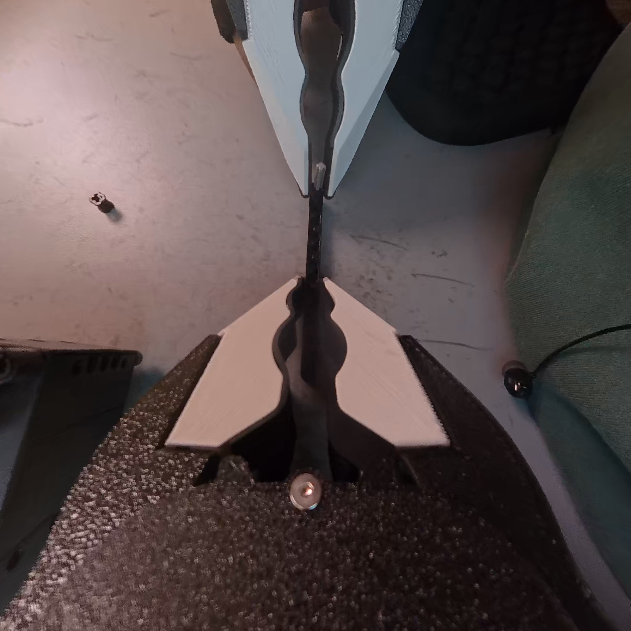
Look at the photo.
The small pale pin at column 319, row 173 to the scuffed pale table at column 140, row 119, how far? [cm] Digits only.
11.1
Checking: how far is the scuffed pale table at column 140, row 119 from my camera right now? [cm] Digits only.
16.1
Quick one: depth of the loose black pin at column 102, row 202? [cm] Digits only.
14.2
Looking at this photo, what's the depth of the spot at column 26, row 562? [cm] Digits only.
7.4
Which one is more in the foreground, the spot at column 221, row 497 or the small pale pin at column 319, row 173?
spot at column 221, row 497
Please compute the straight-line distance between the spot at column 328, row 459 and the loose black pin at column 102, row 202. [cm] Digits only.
17.1
